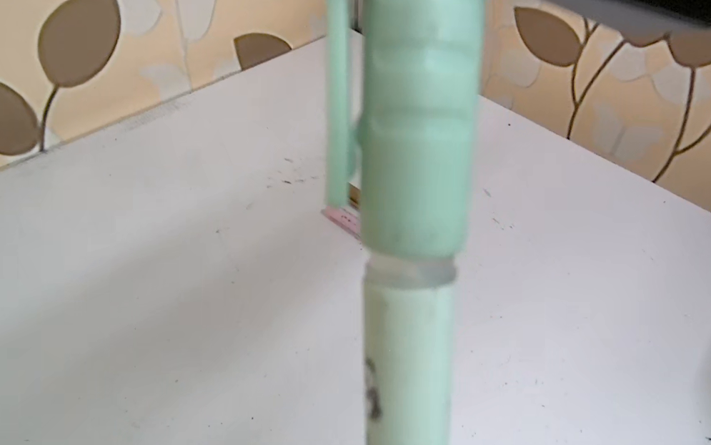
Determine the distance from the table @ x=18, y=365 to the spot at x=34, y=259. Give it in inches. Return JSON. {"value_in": 4.3}
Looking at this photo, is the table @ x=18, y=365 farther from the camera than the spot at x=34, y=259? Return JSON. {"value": false}
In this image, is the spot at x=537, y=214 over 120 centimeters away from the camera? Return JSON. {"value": false}
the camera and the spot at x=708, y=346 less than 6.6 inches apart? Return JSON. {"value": false}
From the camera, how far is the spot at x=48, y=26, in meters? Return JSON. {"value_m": 0.560}
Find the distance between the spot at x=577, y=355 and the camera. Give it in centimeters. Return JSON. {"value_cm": 39.1}
